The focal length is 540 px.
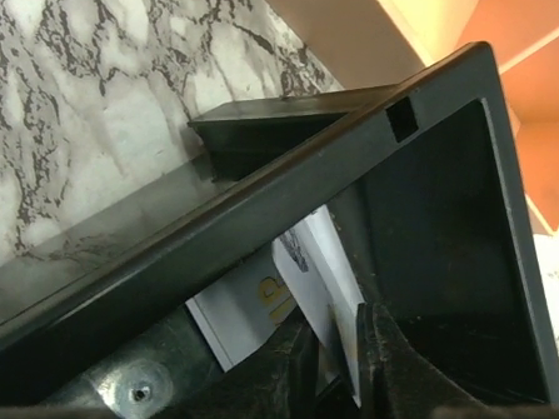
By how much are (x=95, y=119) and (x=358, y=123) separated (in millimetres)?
81

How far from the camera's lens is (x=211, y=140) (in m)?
0.157

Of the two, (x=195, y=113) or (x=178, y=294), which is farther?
(x=195, y=113)

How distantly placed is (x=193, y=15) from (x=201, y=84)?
0.019 meters

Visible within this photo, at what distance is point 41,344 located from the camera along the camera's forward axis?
70 mm

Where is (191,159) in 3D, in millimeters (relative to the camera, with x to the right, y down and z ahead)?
(-25, -14, 164)

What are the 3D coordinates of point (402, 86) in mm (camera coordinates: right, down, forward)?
(25, -24, 107)

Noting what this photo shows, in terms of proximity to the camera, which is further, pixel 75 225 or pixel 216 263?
pixel 75 225

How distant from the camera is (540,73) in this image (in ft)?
0.709

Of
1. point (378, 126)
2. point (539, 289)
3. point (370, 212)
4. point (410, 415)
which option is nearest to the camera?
point (410, 415)

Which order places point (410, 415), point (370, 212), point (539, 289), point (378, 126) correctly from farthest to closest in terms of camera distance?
point (370, 212) → point (539, 289) → point (378, 126) → point (410, 415)

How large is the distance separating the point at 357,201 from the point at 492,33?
0.245ft

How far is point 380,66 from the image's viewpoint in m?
0.170

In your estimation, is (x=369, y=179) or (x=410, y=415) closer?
(x=410, y=415)

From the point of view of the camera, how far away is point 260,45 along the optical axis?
0.573 ft

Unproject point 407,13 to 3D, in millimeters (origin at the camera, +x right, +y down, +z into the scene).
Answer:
(41, -63, 173)

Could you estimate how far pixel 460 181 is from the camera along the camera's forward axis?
0.132 m

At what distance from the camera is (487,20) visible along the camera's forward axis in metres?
0.182

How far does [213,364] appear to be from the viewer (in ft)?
0.559

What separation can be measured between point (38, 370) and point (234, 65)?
0.391ft

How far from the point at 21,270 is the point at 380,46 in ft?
0.368

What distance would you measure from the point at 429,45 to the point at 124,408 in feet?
0.479

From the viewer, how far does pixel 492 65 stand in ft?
0.379
